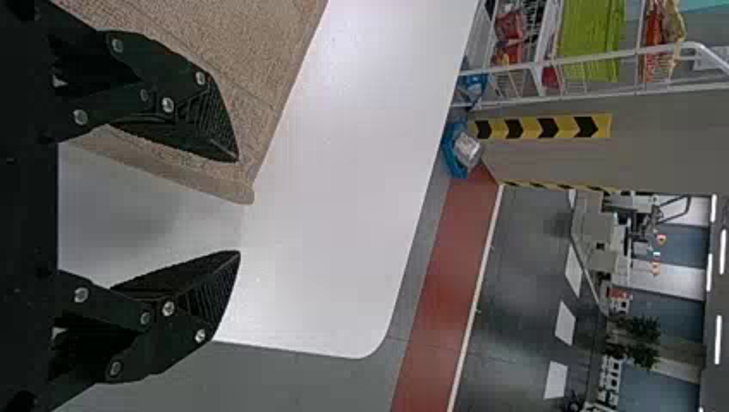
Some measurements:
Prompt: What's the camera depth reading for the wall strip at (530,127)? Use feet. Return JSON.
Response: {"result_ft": 7.0}

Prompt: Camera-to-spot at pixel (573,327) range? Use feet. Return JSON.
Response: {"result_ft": 23.4}

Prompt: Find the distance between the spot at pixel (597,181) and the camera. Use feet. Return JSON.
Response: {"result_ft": 8.0}

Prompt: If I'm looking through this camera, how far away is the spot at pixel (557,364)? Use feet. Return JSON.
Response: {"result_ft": 20.1}

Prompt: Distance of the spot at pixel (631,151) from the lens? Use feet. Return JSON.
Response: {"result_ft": 6.6}

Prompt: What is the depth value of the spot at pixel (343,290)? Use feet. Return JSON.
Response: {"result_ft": 1.0}

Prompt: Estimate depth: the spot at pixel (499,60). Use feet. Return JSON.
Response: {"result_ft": 5.4}

